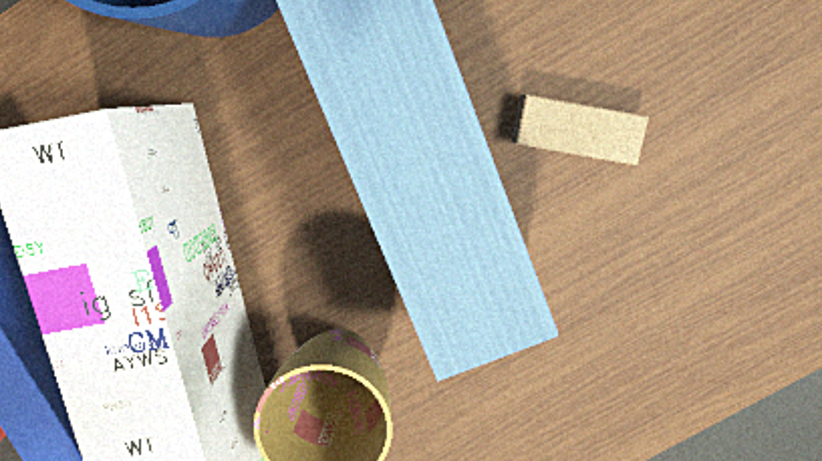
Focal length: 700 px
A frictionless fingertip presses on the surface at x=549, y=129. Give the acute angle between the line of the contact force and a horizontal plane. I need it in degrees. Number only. 90
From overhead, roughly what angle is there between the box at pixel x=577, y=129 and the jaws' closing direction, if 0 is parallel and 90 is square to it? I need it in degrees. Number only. 9
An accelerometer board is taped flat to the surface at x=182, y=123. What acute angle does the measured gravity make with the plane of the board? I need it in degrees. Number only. 0
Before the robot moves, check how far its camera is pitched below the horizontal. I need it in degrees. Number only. 79
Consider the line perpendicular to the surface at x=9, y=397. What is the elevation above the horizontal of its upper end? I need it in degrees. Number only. 90
